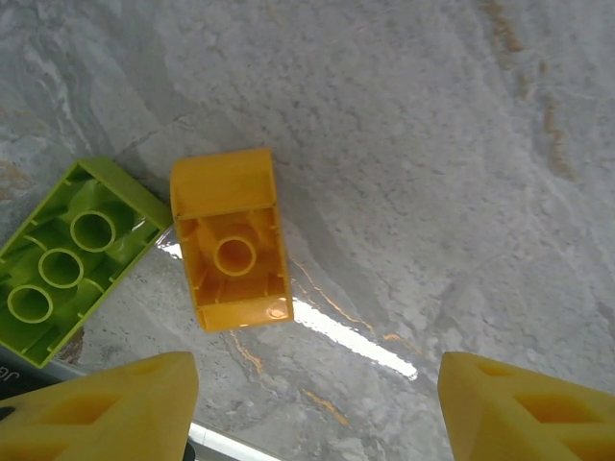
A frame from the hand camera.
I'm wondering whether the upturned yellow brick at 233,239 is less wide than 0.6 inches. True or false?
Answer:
false
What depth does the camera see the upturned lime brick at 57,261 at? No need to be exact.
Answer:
5 inches
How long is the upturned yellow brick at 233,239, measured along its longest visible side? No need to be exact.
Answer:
2 inches
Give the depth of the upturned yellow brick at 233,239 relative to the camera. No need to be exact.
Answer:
5 inches
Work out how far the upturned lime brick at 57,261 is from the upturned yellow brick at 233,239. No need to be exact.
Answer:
2 inches
